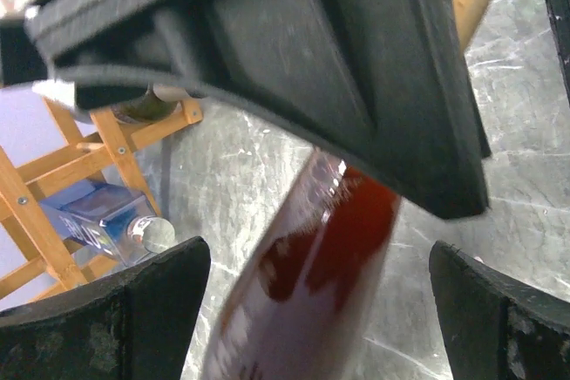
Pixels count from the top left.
The blue bottle near [99, 213] sits, compared with the dark bottle near [343, 230], to the left in the photo.
The depth of the blue bottle near [99, 213] relative to the dark bottle near [343, 230], from the camera's perspective: farther.
